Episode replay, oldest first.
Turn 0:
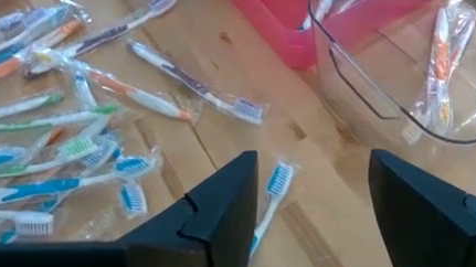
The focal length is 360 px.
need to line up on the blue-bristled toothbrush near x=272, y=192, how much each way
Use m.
0.024 meters to the left / 0.117 meters down.
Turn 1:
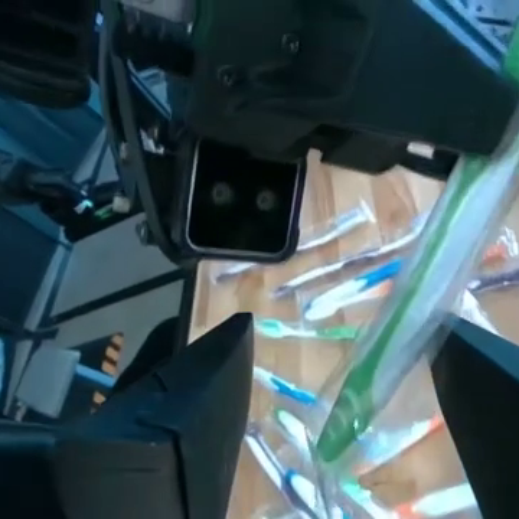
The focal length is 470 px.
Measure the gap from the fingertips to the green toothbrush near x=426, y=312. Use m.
0.021 meters.
